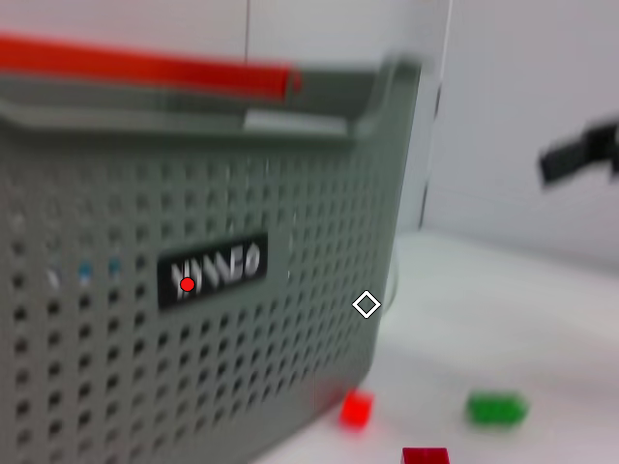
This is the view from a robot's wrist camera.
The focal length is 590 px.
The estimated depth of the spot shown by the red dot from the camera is twenty-three centimetres.
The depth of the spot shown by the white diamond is thirty-four centimetres.
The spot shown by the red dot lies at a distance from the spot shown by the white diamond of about fourteen centimetres.
